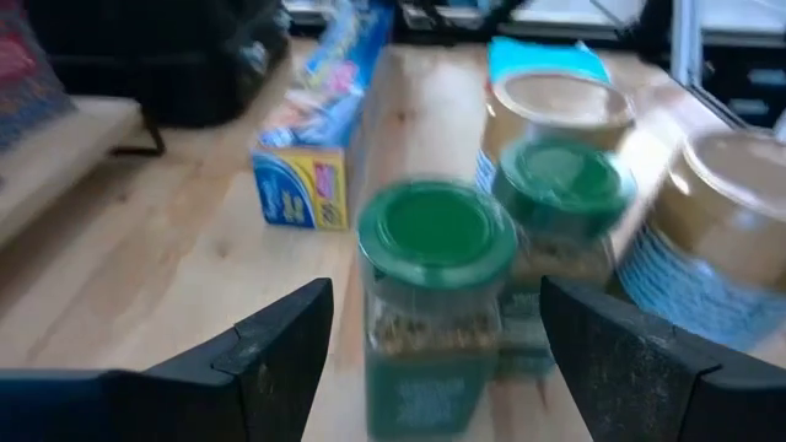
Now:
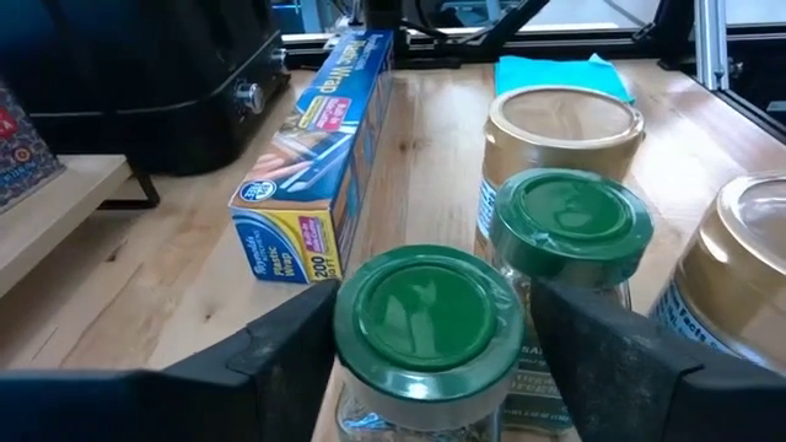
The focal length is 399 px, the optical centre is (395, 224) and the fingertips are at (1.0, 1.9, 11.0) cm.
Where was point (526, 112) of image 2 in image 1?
[526, 92]
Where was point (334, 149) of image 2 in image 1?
[345, 107]
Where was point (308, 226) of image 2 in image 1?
[323, 173]
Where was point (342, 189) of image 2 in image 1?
[353, 143]
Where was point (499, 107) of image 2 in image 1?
[502, 86]
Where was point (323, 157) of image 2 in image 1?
[335, 114]
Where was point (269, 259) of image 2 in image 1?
[282, 203]
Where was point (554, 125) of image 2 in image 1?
[552, 105]
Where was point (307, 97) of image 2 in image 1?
[316, 60]
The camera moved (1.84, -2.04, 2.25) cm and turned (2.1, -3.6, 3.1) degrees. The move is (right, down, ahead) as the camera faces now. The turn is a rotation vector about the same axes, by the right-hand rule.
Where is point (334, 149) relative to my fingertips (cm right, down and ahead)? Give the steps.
Match in image 1: (345, 107)
Lens distortion: small
With the camera's turn undone = (345, 107) rotated by (-2.1, 3.6, -3.1) degrees = (365, 126)
Shift in x = 365 − 334 = 31 px
Pixels from centre = 365 − 395 = -30 px
Depth = (focal length × move right − pixels from centre × move ahead) ÷ shift = (399 × 1.84 − (-30) × 2.25) ÷ 31 = (734.16 − (-67.5)) ÷ 31 = 801.66 ÷ 31 = 25.9 cm
Right of the camera = (x − centre x) × depth ÷ focal length = (334 − 395) × 25.9 ÷ 399 = -4.0 cm
Down from the camera = (y − centre y) × depth ÷ focal length = (149 − 224) × 25.9 ÷ 399 = -4.9 cm
Offset = (right, down, depth) − fingertips = (-4.0, -4.9, 25.9) − (1.0, 1.9, 11.0) = (-5.0, -6.8, 14.9) cm
Between the fingers? no
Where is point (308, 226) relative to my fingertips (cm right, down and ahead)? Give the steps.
Match in image 1: (323, 173)
Lens distortion: small
With the camera's turn undone = (323, 173) rotated by (-2.1, 3.6, -3.1) degrees = (347, 191)
Shift in x = 347 − 308 = 39 px
Pixels from centre = 347 − 395 = -48 px
Depth = (focal length × move right − pixels from centre × move ahead) ÷ shift = (399 × 1.84 − (-48) × 2.25) ÷ 39 = (734.16 − (-108)) ÷ 39 = 842.16 ÷ 39 = 21.6 cm
Right of the camera = (x − centre x) × depth ÷ focal length = (308 − 395) × 21.6 ÷ 399 = -4.7 cm
Down from the camera = (y − centre y) × depth ÷ focal length = (226 − 224) × 21.6 ÷ 399 = 0.1 cm
Offset = (right, down, depth) − fingertips = (-4.7, 0.1, 21.6) − (1.0, 1.9, 11.0) = (-5.7, -1.8, 10.6) cm
Between the fingers? no
